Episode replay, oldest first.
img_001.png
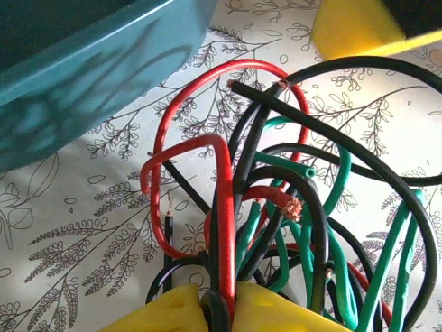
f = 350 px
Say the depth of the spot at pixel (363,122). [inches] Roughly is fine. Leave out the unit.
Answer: 7
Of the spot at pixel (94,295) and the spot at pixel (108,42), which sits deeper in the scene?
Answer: spot at pixel (94,295)
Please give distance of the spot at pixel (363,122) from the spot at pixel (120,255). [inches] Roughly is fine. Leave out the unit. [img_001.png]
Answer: 5
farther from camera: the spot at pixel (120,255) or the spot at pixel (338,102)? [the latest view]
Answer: spot at pixel (338,102)
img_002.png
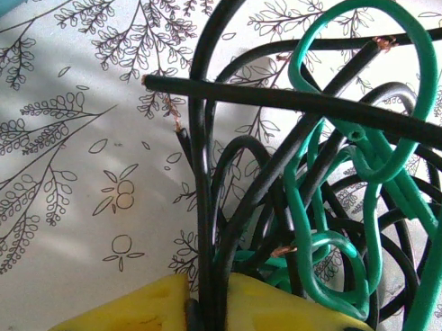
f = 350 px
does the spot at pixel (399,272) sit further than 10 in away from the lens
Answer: No
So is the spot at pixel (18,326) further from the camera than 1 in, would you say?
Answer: Yes
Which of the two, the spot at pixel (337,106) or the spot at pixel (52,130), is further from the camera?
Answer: spot at pixel (52,130)
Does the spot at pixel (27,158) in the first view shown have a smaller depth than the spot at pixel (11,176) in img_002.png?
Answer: No
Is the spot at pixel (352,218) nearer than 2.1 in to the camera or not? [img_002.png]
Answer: No
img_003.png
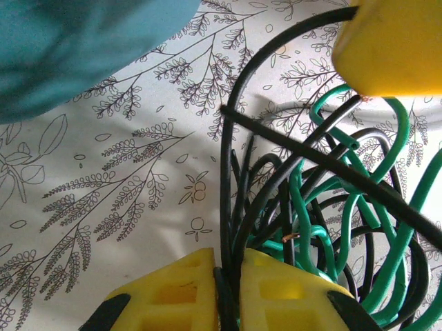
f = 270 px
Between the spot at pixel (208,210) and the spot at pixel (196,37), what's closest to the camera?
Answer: spot at pixel (208,210)
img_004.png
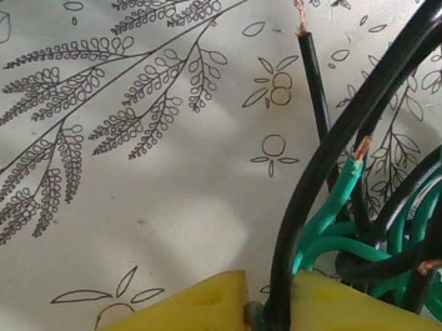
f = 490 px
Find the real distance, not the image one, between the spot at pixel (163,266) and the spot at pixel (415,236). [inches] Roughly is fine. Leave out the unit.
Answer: 2
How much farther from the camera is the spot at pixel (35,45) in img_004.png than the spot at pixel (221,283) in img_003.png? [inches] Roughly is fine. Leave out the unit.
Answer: 2
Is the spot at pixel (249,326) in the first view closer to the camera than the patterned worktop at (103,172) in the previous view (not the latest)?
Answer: Yes
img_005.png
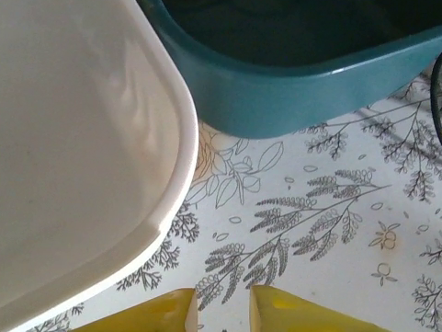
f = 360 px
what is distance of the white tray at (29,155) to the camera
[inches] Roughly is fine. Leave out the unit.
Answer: 7
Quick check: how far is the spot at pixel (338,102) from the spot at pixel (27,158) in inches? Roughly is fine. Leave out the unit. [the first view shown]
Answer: 6
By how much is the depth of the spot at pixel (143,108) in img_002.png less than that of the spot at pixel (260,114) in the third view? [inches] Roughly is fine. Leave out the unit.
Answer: 1
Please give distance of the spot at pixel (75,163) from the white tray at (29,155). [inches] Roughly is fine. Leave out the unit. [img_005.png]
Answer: 1
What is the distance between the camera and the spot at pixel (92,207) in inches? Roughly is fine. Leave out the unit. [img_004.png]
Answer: 4
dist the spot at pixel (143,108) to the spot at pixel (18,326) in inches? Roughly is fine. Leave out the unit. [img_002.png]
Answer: 3
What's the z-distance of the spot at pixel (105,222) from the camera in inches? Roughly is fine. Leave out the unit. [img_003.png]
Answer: 4
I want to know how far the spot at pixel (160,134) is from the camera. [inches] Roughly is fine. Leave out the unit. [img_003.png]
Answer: 5
